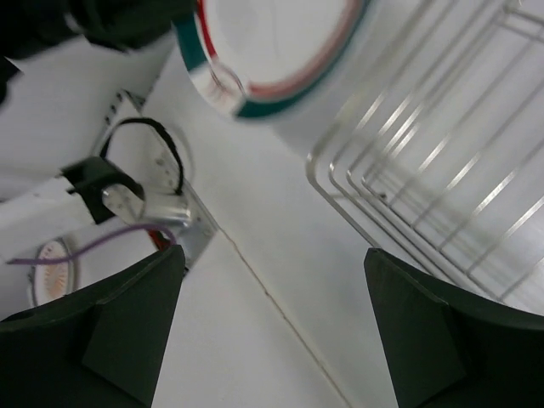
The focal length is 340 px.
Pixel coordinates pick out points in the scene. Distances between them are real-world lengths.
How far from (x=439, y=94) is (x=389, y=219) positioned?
0.134 meters

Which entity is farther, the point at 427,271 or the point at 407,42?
the point at 407,42

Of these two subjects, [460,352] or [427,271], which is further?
[427,271]

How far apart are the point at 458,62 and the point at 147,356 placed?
0.363 m

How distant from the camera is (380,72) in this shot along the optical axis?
0.372 meters

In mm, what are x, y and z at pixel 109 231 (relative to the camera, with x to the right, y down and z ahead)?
(-334, 47, 658)

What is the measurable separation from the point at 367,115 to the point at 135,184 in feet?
1.011

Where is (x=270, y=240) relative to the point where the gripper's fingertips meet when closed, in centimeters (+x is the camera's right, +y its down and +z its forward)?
(-0.7, 2.0, 28.3)

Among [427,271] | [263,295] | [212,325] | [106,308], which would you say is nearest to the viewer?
[106,308]

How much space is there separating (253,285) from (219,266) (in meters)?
0.067

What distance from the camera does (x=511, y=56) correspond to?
29.9cm

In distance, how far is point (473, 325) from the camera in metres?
0.068

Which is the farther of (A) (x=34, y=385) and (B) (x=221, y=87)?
(B) (x=221, y=87)

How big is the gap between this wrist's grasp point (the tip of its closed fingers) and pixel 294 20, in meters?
0.152

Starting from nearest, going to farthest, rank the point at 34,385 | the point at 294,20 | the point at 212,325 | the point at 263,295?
the point at 34,385 < the point at 294,20 < the point at 263,295 < the point at 212,325

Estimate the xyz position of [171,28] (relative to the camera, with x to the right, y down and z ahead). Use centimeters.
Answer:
(-9.5, -15.9, 29.3)

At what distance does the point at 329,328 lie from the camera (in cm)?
37.2

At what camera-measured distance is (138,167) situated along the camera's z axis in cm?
62.0

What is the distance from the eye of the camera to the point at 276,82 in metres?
0.226

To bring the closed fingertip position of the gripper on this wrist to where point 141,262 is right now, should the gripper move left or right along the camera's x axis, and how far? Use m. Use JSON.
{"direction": "left", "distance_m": 0.047}

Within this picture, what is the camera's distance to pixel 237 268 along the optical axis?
0.458 m

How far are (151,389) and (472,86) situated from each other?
0.353 metres

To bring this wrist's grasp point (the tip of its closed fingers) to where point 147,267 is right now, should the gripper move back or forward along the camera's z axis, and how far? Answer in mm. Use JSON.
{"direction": "back", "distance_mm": 35}

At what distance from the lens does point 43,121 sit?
0.683 m

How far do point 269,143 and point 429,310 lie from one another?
1.251 ft

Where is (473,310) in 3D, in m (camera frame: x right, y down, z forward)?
(0.046, 0.024, 0.077)

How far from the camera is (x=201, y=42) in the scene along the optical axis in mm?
288
